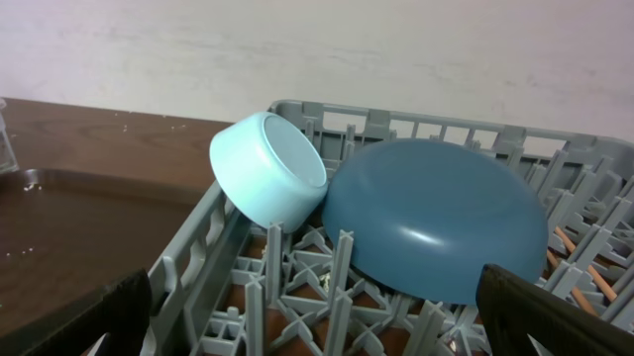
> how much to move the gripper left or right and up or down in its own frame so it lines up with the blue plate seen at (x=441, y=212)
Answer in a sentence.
It's 0.095 metres to the right and 0.054 metres down in the gripper's frame.
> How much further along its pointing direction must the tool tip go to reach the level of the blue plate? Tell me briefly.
0.138 metres forward.
